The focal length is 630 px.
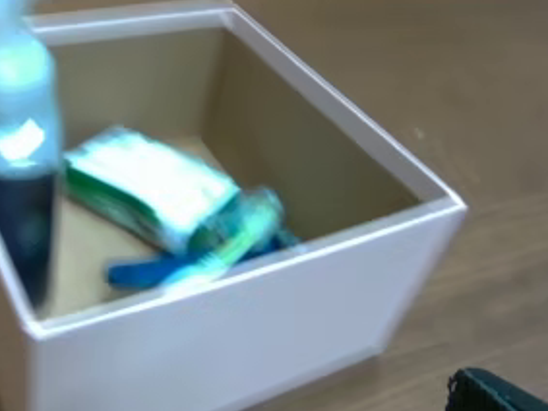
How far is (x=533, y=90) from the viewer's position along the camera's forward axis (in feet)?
2.003

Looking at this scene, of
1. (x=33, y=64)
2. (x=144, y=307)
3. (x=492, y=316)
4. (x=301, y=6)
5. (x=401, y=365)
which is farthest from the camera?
(x=301, y=6)

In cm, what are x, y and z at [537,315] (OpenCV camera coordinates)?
(14.3, 6.0, 39.2)

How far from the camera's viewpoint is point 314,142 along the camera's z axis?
34.5 centimetres

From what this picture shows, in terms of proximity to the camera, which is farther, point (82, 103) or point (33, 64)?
point (82, 103)

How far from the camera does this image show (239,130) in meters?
0.398

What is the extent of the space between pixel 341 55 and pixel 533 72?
188mm

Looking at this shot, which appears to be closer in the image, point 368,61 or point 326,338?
point 326,338

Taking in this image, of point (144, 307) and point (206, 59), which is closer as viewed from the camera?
point (144, 307)

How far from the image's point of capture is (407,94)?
1.818 feet

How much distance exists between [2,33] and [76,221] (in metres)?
0.152

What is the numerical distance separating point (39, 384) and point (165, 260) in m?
0.141

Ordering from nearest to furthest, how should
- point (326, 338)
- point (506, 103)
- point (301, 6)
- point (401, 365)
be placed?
point (326, 338) → point (401, 365) → point (506, 103) → point (301, 6)

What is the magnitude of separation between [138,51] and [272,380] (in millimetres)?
195

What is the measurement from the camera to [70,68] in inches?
13.06

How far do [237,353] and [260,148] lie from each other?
162 millimetres

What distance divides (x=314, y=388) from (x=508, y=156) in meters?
0.282

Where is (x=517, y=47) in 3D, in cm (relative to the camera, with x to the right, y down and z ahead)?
(23.6, -15.8, 67.7)

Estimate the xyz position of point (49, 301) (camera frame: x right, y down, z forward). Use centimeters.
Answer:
(-11.2, 4.8, 30.1)

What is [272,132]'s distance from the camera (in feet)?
1.218

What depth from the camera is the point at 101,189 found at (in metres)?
0.343

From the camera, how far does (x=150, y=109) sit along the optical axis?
1.288 feet

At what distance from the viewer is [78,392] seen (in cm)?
20.2
